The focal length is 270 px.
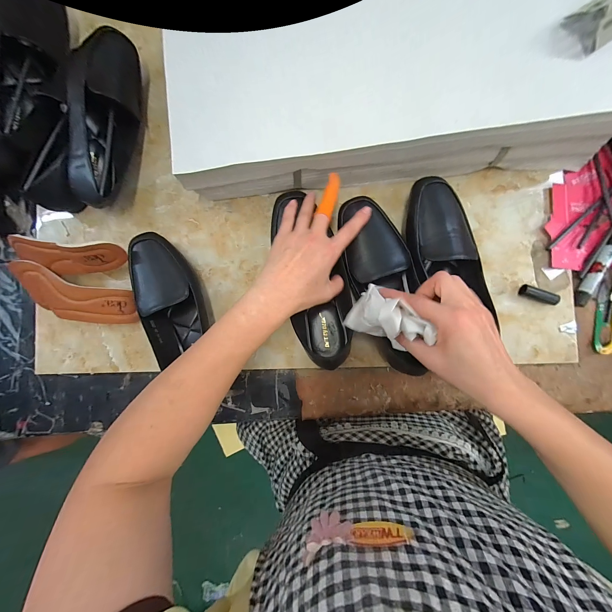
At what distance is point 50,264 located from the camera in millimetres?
392

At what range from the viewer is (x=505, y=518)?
0.212 meters

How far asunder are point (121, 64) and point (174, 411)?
19.34 inches

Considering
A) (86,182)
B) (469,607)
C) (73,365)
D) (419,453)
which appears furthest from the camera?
(73,365)

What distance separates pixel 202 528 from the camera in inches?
42.48

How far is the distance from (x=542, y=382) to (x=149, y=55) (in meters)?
0.782

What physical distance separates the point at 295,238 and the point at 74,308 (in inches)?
13.91

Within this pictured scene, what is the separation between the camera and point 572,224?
365mm

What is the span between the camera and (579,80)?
29.0 centimetres

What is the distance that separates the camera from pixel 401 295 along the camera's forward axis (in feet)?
0.939

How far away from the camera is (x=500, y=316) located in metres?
0.372

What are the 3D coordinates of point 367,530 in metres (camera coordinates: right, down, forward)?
(0.042, 0.154, 0.183)

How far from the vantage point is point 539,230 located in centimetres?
36.8

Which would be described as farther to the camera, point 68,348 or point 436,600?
point 68,348

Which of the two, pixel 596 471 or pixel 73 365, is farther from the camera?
pixel 73 365

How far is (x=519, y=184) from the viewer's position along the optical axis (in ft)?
1.230

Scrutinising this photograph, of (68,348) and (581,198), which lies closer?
(581,198)

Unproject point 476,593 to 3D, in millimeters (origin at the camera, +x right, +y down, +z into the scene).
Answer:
(92, 154, 143)

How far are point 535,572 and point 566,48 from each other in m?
0.478

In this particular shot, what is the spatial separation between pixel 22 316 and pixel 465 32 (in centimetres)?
76.2

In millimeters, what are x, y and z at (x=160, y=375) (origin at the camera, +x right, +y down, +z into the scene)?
(-142, 68, 261)

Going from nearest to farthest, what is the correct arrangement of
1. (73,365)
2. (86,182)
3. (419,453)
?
(419,453) < (86,182) < (73,365)

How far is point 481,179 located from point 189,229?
0.436m
